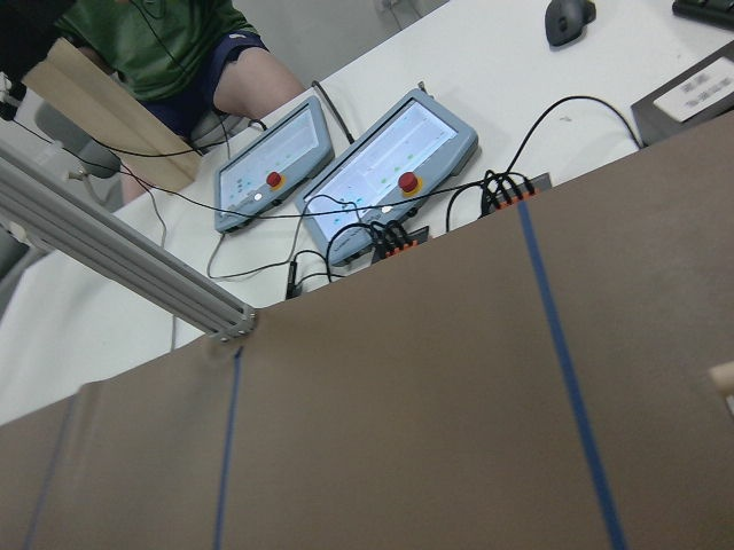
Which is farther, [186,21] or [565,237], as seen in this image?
[186,21]

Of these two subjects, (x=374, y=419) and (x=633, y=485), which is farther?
(x=374, y=419)

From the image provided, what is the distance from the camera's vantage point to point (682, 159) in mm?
479

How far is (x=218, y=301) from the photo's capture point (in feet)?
2.153

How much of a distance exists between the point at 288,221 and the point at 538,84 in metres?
0.482

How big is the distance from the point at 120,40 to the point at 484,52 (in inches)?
40.86

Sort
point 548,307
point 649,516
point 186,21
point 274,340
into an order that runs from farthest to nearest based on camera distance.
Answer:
point 186,21
point 274,340
point 548,307
point 649,516

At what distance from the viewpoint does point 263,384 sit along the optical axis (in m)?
0.639

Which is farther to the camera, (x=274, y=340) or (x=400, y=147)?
(x=400, y=147)

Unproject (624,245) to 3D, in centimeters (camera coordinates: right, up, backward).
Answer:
(22.6, 2.4, -46.8)

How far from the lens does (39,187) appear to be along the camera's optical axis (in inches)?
19.72

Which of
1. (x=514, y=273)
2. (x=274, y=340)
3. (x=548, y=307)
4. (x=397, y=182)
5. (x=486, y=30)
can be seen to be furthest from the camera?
(x=486, y=30)

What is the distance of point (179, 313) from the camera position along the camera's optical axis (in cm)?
65.7

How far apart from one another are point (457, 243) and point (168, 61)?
1193 millimetres

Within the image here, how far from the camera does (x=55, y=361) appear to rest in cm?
123.9

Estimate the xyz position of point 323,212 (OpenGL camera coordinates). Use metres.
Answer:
(-0.074, 0.101, -0.883)

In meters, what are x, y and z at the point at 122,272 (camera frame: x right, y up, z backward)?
(-0.275, 0.001, -0.593)

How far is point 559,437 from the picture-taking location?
417 mm

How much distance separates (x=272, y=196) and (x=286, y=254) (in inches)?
5.50

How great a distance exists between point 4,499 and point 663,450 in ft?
3.157

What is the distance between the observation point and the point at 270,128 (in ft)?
3.764

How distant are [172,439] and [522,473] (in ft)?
1.515

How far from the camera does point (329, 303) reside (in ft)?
2.122
